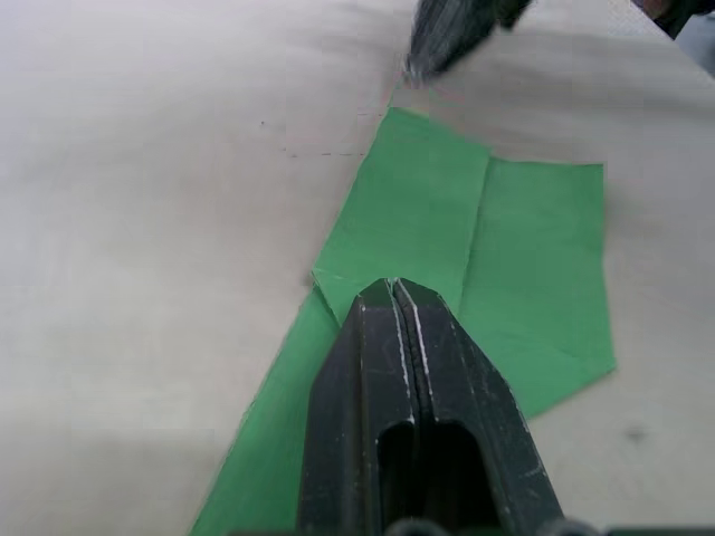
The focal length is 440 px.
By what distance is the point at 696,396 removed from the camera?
0.096 meters

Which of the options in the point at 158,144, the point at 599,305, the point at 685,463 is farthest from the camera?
the point at 158,144

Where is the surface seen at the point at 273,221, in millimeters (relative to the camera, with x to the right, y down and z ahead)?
(-23, -12, 123)

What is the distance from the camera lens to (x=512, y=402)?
63 millimetres

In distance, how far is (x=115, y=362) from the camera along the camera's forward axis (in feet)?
0.304

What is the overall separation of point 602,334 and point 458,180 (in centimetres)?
5.9

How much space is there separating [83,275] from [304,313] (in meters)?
0.056

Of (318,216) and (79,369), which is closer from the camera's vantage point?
(79,369)

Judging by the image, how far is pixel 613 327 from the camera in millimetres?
106

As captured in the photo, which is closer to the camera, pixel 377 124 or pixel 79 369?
pixel 79 369

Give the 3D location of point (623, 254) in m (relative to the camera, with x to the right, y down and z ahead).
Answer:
(0.076, -0.003, 0.124)

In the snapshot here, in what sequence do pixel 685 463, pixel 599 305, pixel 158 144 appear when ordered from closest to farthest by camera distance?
pixel 685 463 < pixel 599 305 < pixel 158 144

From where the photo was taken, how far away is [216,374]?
0.092 meters

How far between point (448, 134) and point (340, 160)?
1.61 inches

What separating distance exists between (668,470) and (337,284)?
7.8 cm

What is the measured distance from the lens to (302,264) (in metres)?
0.113

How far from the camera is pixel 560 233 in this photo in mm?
127

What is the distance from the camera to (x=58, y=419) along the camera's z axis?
0.084m

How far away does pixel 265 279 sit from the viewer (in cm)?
10.9

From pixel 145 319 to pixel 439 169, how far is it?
0.095 m

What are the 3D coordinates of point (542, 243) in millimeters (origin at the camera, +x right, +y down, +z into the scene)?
(53, -6, 124)

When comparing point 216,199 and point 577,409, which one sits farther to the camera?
point 216,199
